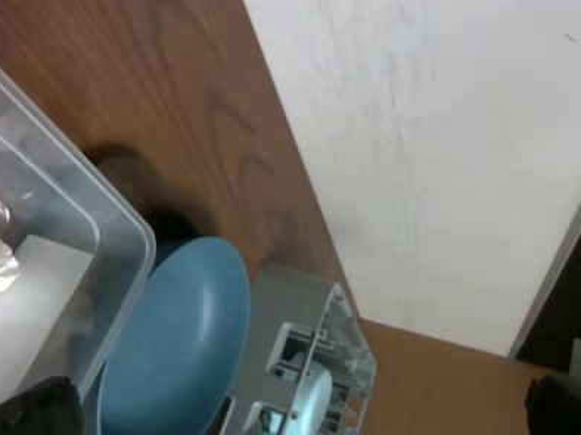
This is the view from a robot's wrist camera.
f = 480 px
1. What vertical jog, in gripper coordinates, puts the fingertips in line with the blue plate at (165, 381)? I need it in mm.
down: 256
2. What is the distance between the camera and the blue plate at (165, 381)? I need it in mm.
453
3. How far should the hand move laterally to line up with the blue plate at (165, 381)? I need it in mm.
left: 128
